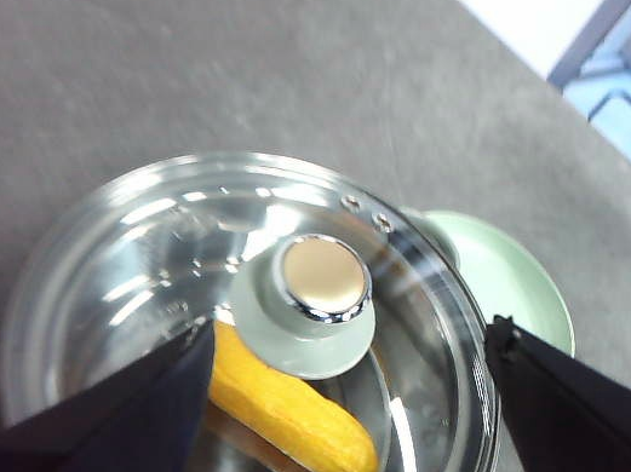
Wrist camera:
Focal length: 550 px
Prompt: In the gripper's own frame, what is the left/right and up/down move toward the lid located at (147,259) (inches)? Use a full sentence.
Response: The alignment correction needed for the lid located at (147,259) in the gripper's frame is 4.6 inches left and 2.3 inches down.

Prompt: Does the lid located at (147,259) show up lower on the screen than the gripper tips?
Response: No.

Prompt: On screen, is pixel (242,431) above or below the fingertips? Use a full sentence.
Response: Pixel (242,431) appears below the fingertips in the camera image.

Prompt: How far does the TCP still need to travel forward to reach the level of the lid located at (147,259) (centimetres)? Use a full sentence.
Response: In the pointing direction, the distance still to close between the jaws and the lid located at (147,259) is 17.6 centimetres.

